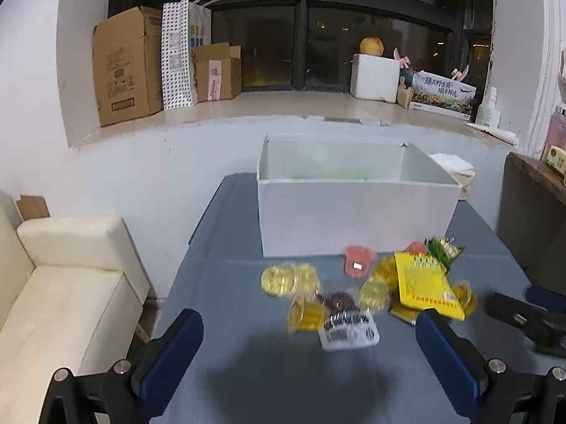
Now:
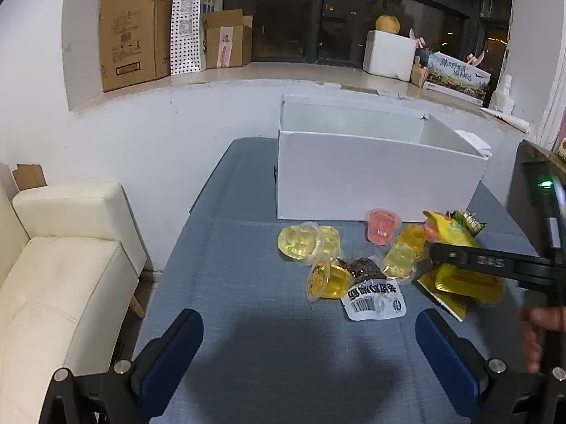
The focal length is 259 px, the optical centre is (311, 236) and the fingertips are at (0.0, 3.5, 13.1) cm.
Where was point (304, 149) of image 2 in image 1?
[280, 196]
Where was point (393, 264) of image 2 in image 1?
[367, 296]
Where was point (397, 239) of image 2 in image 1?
[373, 271]
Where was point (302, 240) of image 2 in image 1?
[282, 279]
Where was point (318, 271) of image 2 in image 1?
[297, 307]
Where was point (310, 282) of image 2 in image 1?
[290, 316]
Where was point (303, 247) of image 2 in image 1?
[283, 285]
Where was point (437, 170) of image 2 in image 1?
[410, 203]
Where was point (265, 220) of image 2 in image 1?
[252, 258]
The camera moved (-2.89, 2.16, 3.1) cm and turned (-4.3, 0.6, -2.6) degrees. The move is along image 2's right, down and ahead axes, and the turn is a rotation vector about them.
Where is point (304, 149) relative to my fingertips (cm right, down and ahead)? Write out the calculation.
In image 1: (280, 196)
Lens distortion: small
With the camera's turn undone = (280, 196) rotated by (4.3, -0.6, 2.6) degrees = (279, 174)
Parallax in x = 279 − 304 = -25 px
Pixels from centre = 279 − 311 = -32 px
Depth = (focal length × move right − pixels from centre × move ahead) / parallax = (259 × (-2.89) − (-32) × 3.1) / (-25) = (-748.51 − (-99.2)) / (-25) = -649.31 / (-25) = 26.0 cm
Right of the camera ≈ -0.8 cm
Down from the camera ≈ -9.0 cm
From the fingertips = (right, down, depth) − fingertips = (-0.8, -9.0, 26.0) − (0.0, 3.5, 13.1) = (-0.8, -12.5, 12.9) cm
Between the fingers? no
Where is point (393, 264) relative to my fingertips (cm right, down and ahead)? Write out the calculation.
In image 1: (367, 296)
Lens distortion: small
With the camera's turn undone = (367, 296) rotated by (4.3, -0.6, 2.6) degrees = (361, 278)
Parallax in x = 361 − 393 = -32 px
Pixels from centre = 361 − 311 = 50 px
Depth = (focal length × move right − pixels from centre × move ahead) / parallax = (259 × (-2.89) − 50 × 3.1) / (-32) = (-748.51 − 155) / (-32) = -903.51 / (-32) = 28.2 cm
Right of the camera ≈ 9.3 cm
Down from the camera ≈ 3.2 cm
From the fingertips = (right, down, depth) − fingertips = (9.3, 3.2, 28.2) − (0.0, 3.5, 13.1) = (9.3, -0.3, 15.1) cm
Between the fingers? no
